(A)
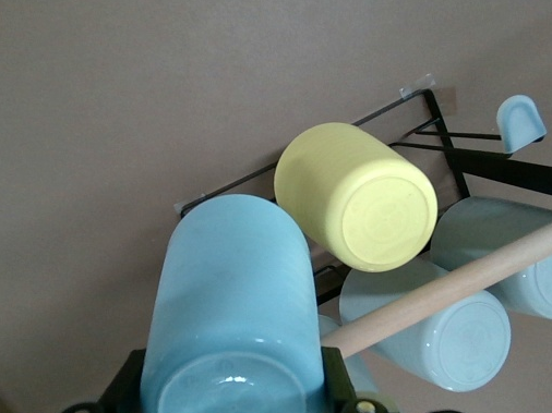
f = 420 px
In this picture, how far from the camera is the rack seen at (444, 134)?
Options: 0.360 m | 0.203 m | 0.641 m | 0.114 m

0.360 m

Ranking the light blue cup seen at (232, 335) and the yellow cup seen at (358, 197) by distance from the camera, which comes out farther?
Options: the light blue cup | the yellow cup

the yellow cup

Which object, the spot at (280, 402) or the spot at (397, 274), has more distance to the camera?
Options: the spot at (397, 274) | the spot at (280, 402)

the spot at (397, 274)

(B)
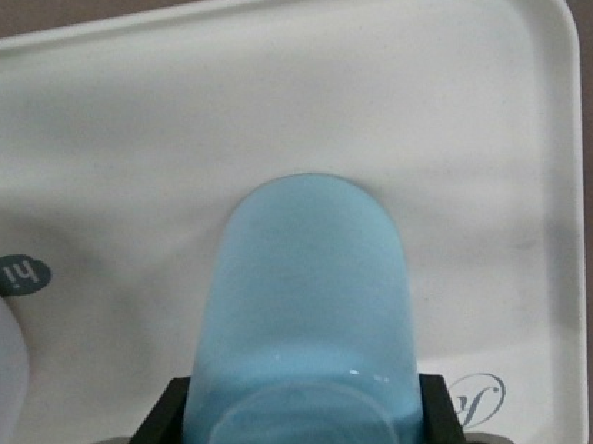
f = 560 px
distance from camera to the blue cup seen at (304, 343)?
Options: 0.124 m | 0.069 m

0.124 m

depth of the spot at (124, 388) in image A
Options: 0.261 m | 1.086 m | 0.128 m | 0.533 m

0.128 m

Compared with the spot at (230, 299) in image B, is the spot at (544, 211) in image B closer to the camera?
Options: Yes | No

No

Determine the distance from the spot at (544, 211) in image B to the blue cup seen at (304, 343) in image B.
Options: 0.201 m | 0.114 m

0.114 m

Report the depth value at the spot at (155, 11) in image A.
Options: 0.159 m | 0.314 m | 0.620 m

0.314 m

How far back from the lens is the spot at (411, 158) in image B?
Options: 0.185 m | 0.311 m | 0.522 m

0.185 m

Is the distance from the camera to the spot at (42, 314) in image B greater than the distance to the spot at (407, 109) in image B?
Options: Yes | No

Yes

